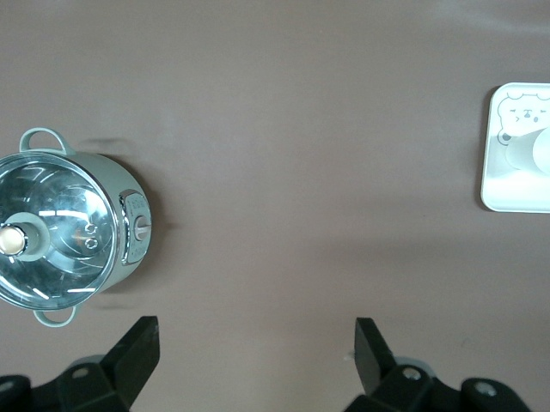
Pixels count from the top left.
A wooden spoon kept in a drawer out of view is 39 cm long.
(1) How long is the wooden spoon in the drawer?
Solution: The wooden spoon is 39 cm long.
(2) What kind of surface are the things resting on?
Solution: A plain, smooth greyish-beige surface
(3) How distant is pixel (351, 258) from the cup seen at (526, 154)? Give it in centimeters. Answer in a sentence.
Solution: They're about 32.6 cm apart.
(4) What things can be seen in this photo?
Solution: Lidded pot, tray, white cup-like object, black gripper parts
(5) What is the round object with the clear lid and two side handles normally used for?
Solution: It is normally used for cooking food.
